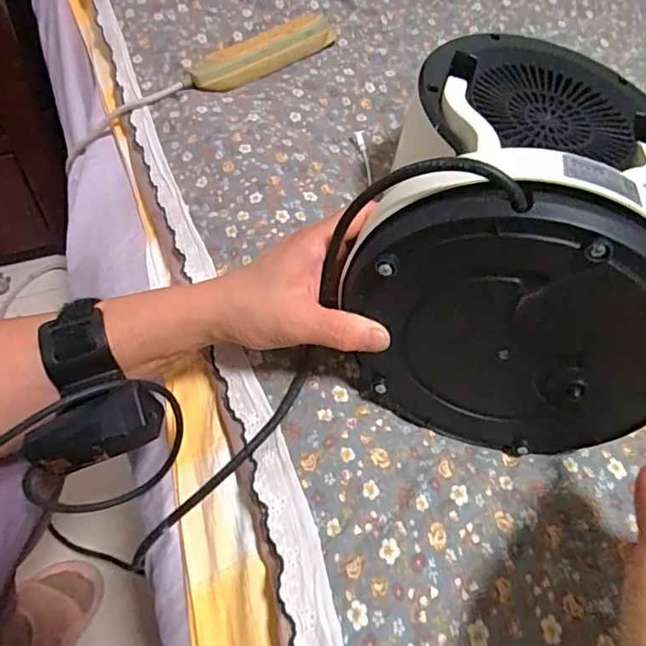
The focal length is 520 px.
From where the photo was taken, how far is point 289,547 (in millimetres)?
330

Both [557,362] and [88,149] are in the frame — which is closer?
[557,362]

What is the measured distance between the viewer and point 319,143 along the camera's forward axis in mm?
495

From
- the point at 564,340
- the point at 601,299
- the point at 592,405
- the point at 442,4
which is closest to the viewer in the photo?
the point at 601,299

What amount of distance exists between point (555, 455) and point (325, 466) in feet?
0.51

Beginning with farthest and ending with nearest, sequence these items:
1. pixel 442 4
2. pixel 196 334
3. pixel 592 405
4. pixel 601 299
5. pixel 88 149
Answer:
pixel 442 4 → pixel 88 149 → pixel 196 334 → pixel 592 405 → pixel 601 299

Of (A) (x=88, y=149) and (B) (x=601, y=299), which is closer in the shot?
(B) (x=601, y=299)

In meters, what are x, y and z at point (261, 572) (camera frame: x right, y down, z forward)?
(-0.037, 0.155, 0.351)

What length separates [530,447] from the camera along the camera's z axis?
1.144 ft

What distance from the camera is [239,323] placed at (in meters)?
0.32

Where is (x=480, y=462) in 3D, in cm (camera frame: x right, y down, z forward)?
(10.6, 9.1, 35.2)

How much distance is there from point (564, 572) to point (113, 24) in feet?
2.29

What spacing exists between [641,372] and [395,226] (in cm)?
15.5

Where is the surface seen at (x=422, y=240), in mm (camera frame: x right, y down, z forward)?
(50, -42, 257)

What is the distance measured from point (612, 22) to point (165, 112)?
2.085ft

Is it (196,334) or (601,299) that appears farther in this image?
(196,334)

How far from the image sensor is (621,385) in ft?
0.93

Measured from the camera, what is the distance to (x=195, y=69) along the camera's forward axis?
1.835 feet

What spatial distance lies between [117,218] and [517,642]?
1.626ft

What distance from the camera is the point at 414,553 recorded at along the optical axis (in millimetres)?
312

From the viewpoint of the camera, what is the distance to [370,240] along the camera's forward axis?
28.3 cm

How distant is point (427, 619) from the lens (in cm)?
29.9
